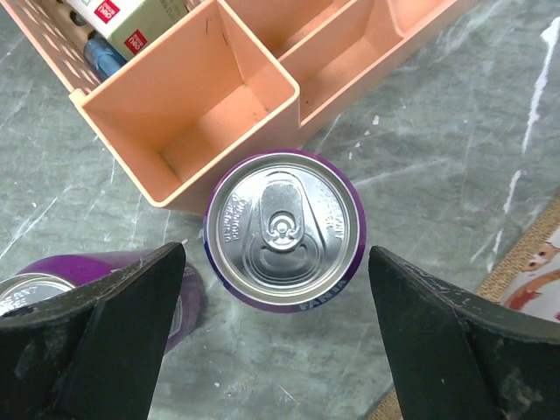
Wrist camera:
Would you say point 487,405 or point 409,189 is farther from the camera? -> point 409,189
Could you work out the distance between point 409,189 and point 333,322? -> 10.3cm
Who's closer to the camera, point 111,64 or point 440,386? -> point 440,386
how far is point 111,64 from point 440,386 in real life -> 25.9cm
Range to point 182,408? -> 22.8cm
How far from the camera would you say point 333,322 is? -> 22.7cm
i need the depth for point 474,285 -> 22.4cm
